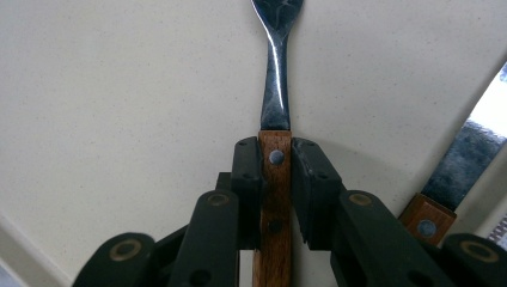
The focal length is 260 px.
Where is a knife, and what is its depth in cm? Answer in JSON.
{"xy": [428, 215], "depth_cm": 8.9}
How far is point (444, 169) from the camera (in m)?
0.094
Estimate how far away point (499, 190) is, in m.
0.092
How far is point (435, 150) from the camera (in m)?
0.098
